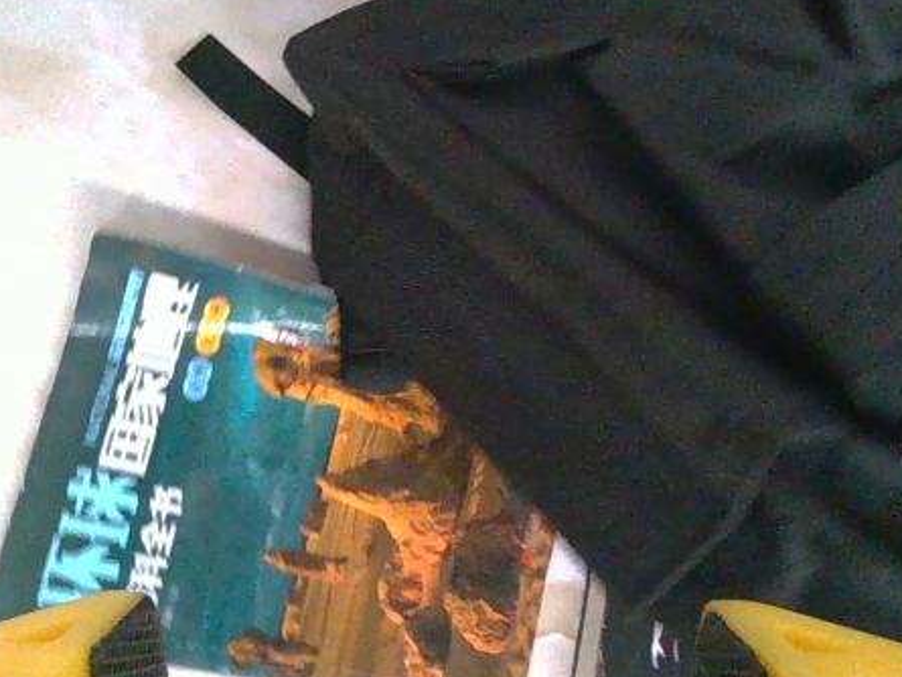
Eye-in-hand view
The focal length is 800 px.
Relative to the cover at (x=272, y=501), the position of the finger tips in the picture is lower.
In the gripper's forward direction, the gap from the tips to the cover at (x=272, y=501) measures 19 cm.
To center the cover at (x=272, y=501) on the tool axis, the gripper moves 6 cm left and 13 cm down.
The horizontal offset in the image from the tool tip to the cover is 6 cm left.
